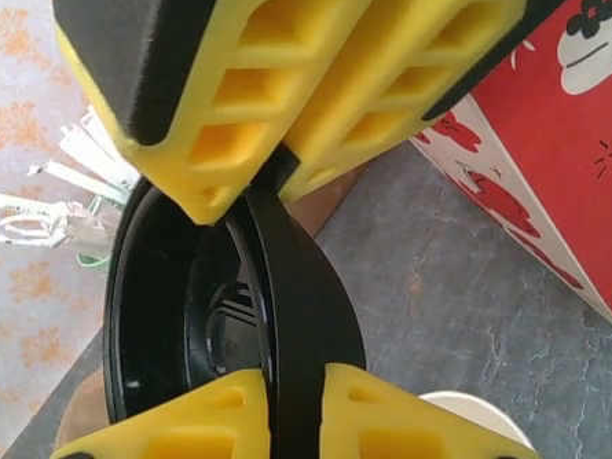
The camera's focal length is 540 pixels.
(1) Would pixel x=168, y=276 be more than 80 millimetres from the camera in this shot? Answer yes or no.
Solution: yes
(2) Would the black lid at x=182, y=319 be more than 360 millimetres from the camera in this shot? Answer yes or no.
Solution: no
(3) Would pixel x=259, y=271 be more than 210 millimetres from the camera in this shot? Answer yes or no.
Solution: no
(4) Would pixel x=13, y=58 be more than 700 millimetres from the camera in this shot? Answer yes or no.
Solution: no
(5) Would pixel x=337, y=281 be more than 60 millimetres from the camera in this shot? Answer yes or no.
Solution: yes
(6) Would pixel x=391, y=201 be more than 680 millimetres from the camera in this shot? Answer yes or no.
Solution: no
